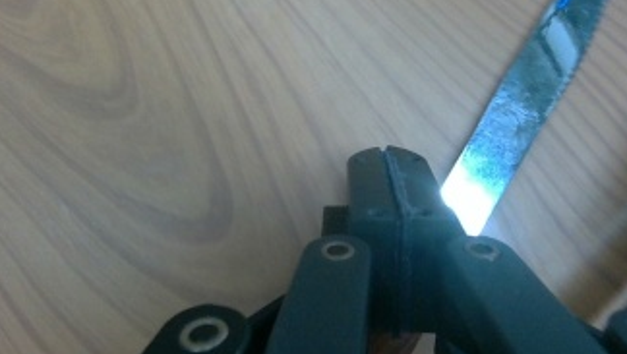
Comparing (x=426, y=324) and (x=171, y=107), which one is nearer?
(x=426, y=324)

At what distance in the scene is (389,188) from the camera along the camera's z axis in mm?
82

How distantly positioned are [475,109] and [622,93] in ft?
0.13

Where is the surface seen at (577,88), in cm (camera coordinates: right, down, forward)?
(7.2, -2.4, 10.9)

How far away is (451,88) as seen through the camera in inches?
4.44

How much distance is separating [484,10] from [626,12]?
39 millimetres

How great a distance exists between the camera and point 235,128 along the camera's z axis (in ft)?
0.39

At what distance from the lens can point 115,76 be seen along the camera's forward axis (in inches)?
4.94

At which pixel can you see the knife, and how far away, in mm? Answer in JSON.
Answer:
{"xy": [533, 91], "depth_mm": 110}

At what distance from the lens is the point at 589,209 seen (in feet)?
0.34

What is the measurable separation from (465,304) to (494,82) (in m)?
0.07

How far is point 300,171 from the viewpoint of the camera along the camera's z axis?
11.5 centimetres

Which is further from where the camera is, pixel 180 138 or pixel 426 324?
pixel 180 138

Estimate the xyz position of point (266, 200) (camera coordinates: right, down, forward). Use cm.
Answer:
(-1.3, 0.6, 11.6)

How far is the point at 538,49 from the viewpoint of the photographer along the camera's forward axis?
111 mm

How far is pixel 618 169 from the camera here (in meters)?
0.10
